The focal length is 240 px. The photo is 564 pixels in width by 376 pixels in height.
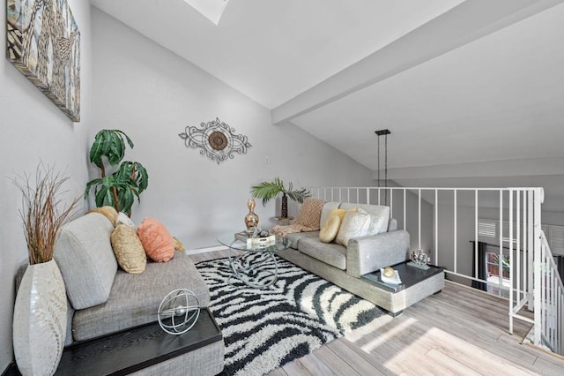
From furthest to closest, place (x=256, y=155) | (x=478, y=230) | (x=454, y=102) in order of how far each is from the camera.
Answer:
(x=478, y=230) → (x=256, y=155) → (x=454, y=102)

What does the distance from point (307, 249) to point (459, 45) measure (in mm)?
2391

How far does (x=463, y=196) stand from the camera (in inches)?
205

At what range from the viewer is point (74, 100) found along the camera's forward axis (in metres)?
1.98

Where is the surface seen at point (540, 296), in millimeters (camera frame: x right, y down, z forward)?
(1839, 767, 1698)

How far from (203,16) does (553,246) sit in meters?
6.89

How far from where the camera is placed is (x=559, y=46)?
6.42 ft

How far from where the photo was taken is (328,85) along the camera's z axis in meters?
3.25

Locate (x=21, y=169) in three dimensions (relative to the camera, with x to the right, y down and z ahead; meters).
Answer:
(-1.26, -0.09, 1.16)

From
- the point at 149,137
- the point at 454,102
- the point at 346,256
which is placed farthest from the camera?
the point at 149,137

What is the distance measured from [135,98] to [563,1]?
423cm

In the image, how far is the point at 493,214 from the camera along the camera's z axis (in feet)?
16.9

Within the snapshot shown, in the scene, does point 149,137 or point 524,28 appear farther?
point 149,137

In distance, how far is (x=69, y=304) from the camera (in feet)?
3.91

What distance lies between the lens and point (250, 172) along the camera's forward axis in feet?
14.0

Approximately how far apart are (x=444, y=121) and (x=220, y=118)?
3320mm

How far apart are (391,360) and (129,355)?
144cm

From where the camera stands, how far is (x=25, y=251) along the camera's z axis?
1190 mm

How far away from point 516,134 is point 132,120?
16.6 ft

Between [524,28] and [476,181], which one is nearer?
[524,28]

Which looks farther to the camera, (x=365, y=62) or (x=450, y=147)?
(x=450, y=147)

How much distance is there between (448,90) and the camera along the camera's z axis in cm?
274

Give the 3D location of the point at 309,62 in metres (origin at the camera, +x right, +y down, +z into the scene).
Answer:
(0.34, -1.56, 2.96)
